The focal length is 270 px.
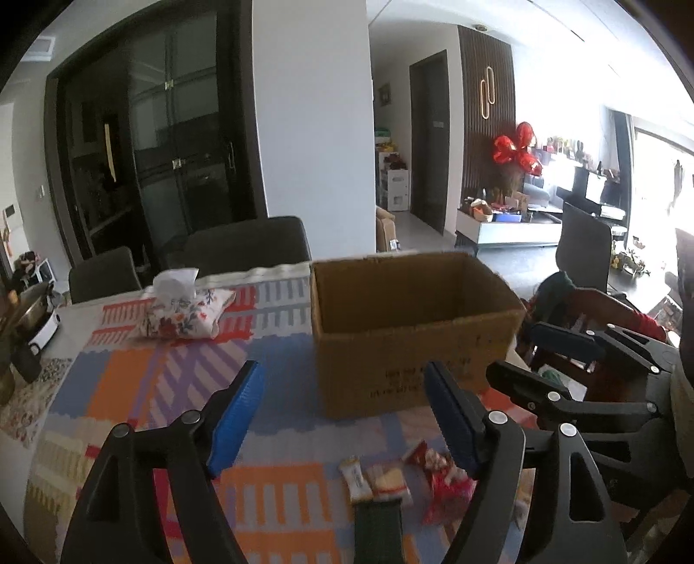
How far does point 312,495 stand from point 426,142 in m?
3.45

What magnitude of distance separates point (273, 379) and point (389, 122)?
4248 mm

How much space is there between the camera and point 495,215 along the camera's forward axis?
6.510 feet

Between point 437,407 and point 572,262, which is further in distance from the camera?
point 572,262

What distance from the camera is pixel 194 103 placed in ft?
3.25

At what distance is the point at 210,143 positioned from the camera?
1143 millimetres

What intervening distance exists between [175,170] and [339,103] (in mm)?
973

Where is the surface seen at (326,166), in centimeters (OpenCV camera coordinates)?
(-8.8, -66.3, 126.2)

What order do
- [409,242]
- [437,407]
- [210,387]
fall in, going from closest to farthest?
[437,407], [210,387], [409,242]

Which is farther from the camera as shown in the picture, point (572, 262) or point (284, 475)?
point (572, 262)

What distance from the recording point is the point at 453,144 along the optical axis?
2147mm

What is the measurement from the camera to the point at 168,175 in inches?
46.19

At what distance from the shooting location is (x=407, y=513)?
20.5 centimetres

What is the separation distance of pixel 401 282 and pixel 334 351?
0.582 ft

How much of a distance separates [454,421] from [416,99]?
11.960 ft

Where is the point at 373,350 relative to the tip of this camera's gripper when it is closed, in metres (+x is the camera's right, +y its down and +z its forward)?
(0.027, 0.017, 0.112)

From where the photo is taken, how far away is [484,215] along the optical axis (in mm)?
1967

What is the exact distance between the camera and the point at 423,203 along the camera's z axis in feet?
10.53

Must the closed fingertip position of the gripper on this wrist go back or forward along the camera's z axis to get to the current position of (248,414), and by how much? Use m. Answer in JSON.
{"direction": "back", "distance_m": 0.032}

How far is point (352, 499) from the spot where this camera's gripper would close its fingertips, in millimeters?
200

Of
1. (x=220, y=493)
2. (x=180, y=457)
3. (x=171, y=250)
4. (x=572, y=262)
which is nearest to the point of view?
(x=180, y=457)

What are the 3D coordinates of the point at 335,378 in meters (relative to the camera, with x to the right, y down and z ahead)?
(-0.008, 0.085, 0.262)

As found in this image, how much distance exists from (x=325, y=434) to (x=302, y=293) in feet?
1.07

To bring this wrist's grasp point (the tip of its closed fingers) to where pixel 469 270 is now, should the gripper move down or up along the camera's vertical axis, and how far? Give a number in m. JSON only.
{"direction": "up", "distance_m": 0.071}

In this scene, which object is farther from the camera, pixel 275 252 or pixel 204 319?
pixel 275 252

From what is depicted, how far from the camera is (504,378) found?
0.13 metres

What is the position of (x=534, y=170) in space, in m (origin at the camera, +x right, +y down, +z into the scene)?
(1.760, -1.150, 1.803)
